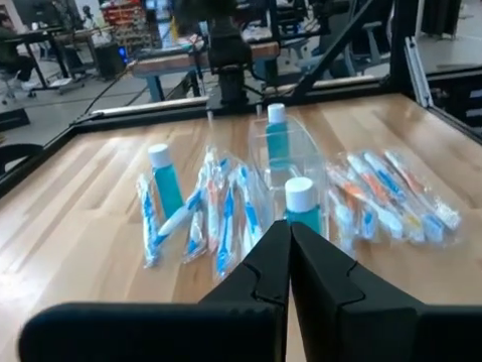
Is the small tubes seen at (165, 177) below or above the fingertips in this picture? above
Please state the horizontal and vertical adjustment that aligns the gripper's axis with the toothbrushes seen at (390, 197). right: 0.140 metres and down: 0.083 metres
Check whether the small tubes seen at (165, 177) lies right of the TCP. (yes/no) no
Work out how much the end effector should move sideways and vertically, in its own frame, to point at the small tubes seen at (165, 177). left: 0.114 metres and down: 0.064 metres
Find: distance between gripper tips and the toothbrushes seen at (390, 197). 0.292 metres
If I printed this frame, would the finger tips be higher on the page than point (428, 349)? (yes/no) yes
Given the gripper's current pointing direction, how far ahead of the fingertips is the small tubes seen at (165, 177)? 0.251 metres
